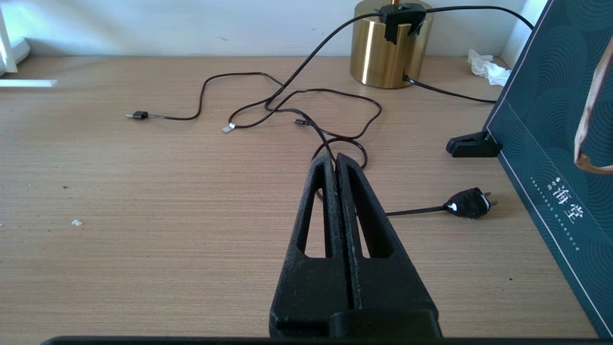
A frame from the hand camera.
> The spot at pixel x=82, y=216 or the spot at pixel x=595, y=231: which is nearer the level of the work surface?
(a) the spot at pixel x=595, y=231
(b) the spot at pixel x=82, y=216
b
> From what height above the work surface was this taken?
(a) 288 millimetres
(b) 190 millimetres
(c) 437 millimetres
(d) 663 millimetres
a
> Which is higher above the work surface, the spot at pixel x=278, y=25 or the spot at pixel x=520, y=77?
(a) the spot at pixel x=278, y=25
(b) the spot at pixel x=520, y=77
b
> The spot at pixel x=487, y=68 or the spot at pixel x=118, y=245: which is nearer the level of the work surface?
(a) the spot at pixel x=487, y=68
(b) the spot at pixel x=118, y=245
b
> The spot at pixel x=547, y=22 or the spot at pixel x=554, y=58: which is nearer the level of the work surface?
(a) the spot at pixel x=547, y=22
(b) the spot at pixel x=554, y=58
b
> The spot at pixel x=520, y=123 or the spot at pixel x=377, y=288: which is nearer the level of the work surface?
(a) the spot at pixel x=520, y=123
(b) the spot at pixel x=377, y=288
a
